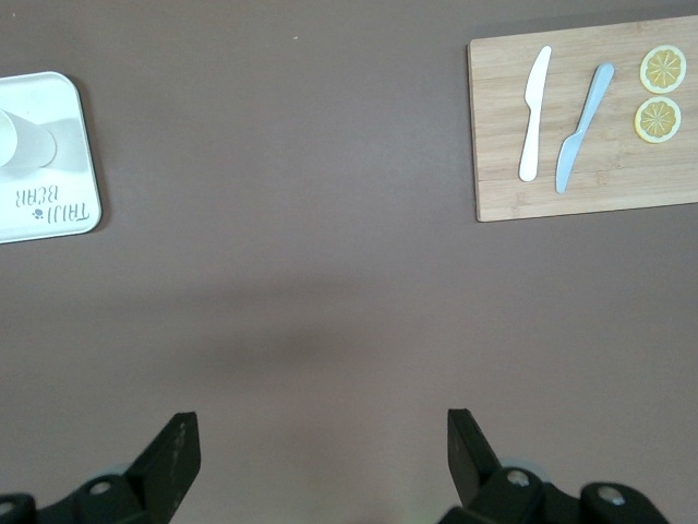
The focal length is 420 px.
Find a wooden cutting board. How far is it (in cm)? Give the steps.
Position in the image: (622, 171)
Endpoints: (579, 28), (596, 211)
Apparent size = sqrt((596 - 579)^2 + (211 - 28)^2) = 184 px
True size: about 23.9 cm
Distance = focal length * true size / apparent size = 420 * 23.9 / 184 = 54.6 cm
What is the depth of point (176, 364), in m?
0.63
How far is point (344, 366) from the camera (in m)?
0.62
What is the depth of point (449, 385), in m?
0.62
